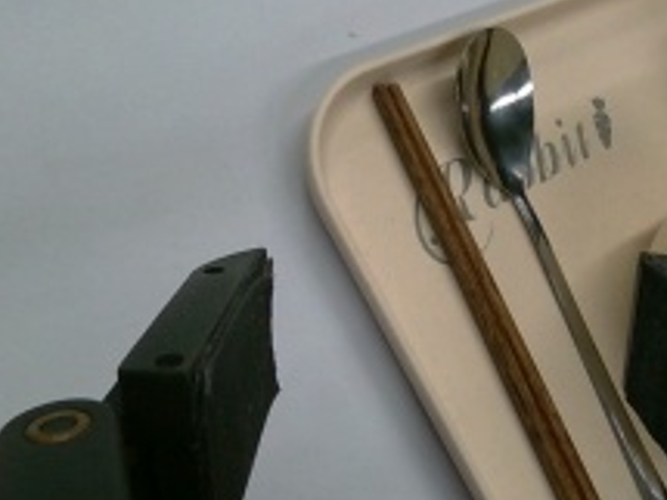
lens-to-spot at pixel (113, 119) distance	19 cm.
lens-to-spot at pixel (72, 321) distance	17 cm.
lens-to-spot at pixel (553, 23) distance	25 cm.
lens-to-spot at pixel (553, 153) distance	24 cm.
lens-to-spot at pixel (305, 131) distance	21 cm.
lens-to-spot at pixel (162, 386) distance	7 cm.
